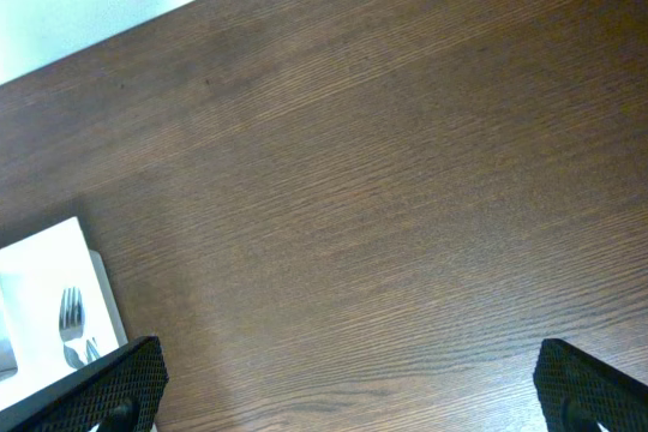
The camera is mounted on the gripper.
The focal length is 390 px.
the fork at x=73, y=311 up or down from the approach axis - down
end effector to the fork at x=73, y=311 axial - 217 millimetres
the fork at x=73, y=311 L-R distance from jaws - left: 256 millimetres
